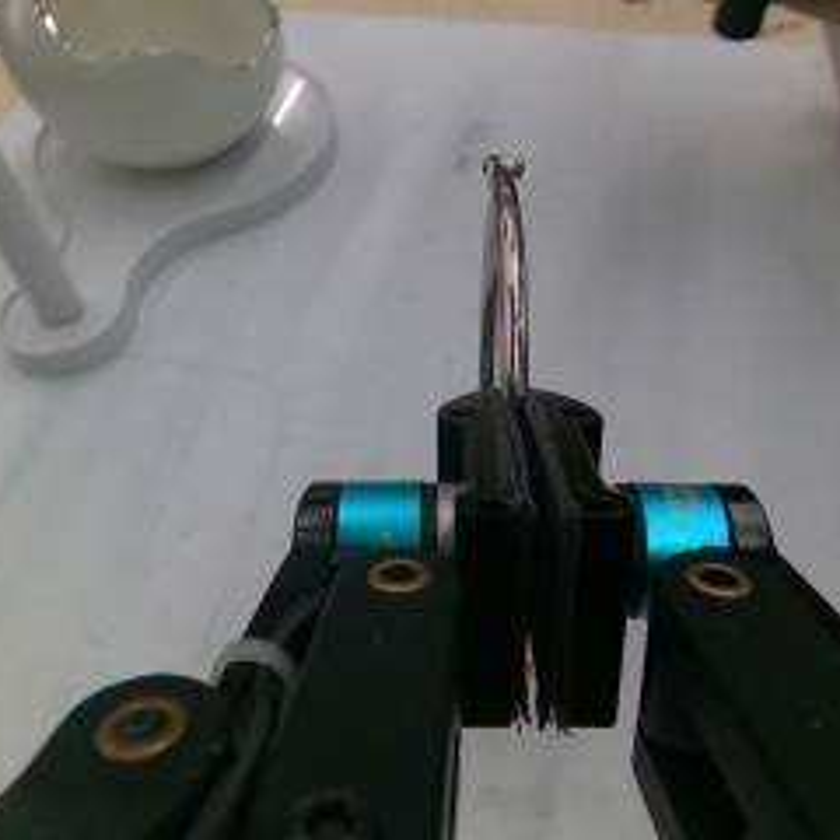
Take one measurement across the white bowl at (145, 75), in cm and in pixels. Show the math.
Real size: about 11.5 cm
Edge pixels: (19, 84), (274, 84)
Apparent size = 274 - 19 = 255 px
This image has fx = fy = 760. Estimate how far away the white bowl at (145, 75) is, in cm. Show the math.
Distance = focal length * real size / apparent size = 760 * 11.5 / 255 = 34.3 cm
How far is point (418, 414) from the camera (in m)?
0.324
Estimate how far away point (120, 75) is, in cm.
32.8
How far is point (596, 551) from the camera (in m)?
0.078
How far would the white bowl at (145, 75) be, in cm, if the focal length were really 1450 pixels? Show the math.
Distance = focal length * real size / apparent size = 1450 * 11.5 / 255 = 65.4 cm
